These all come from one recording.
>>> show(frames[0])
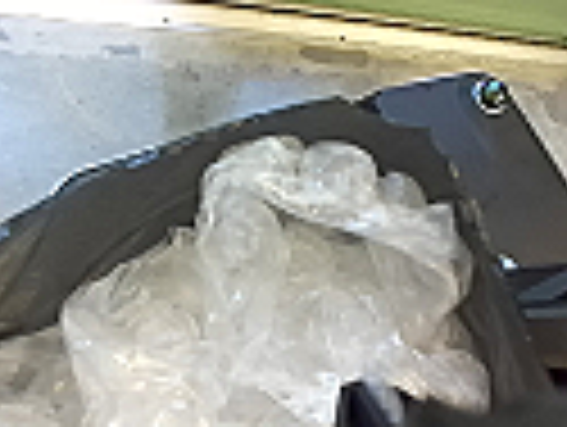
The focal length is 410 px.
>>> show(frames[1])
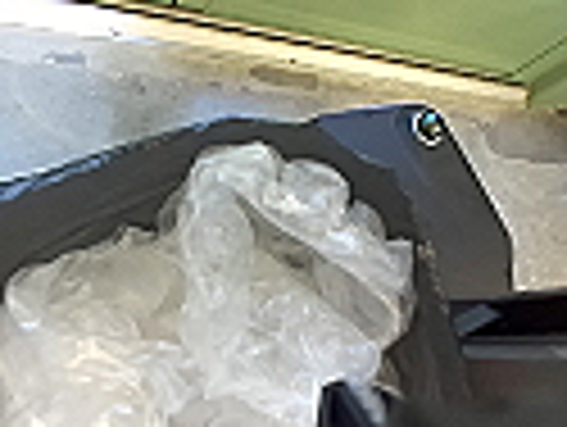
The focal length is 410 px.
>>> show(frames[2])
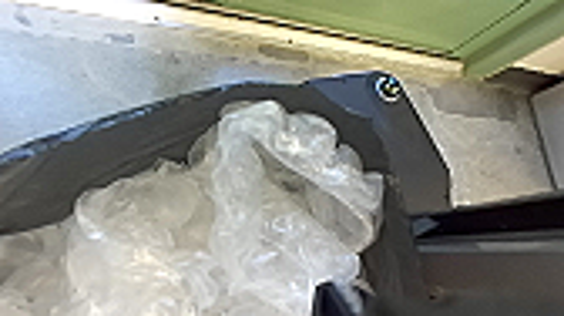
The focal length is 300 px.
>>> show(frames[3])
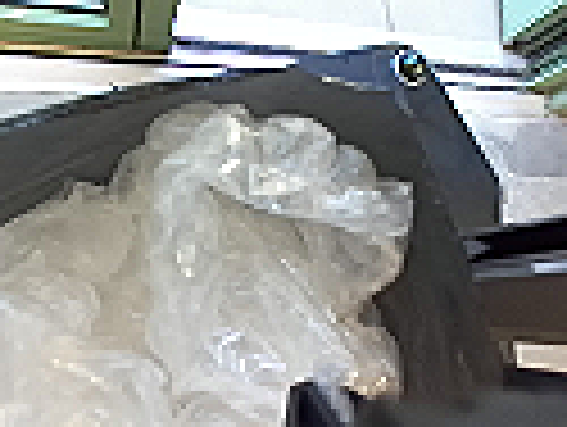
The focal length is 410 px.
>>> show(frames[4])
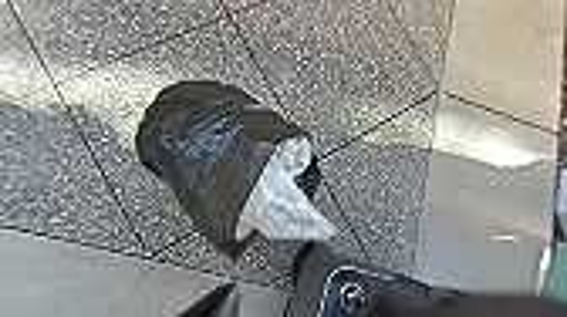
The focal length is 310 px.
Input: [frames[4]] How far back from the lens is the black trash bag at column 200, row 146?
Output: 56.5 cm
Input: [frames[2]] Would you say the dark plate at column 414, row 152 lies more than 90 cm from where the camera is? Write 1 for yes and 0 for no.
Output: 0
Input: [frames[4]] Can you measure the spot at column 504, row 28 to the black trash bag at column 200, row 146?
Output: 148.3 cm
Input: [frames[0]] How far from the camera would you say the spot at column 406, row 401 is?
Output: 13.1 cm
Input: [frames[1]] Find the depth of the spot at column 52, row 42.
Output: 73.5 cm
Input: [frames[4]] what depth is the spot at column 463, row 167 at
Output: 114.6 cm
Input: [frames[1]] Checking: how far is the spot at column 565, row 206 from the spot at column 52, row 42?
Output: 131.4 cm
